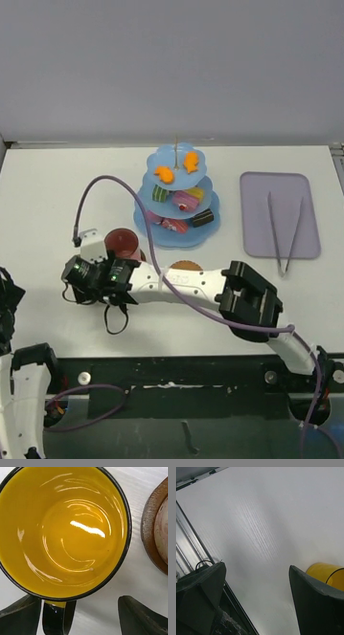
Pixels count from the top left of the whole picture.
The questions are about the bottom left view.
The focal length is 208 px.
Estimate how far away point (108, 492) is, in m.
0.122
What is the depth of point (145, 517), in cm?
19.0
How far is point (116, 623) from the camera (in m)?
0.211
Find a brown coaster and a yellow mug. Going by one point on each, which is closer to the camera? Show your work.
Brown coaster: pixel (153, 516), depth ≈ 18.5 cm
Yellow mug: pixel (60, 525), depth ≈ 15.1 cm
Comparison: 15.1 < 18.5
Closer: yellow mug
